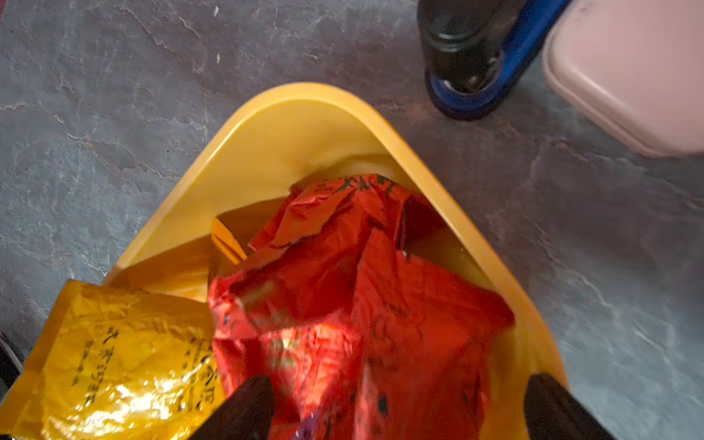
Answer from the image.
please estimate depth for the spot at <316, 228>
About 133 mm from the camera.
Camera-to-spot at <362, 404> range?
Roughly 95 mm from the viewpoint.
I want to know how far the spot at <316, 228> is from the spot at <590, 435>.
Estimated: 100 mm.
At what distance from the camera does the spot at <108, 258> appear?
Roughly 286 mm from the viewpoint.
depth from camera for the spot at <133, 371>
Maybe 149 mm.
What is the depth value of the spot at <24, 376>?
Approximately 159 mm.
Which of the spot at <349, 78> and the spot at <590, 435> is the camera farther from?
It's the spot at <349, 78>.
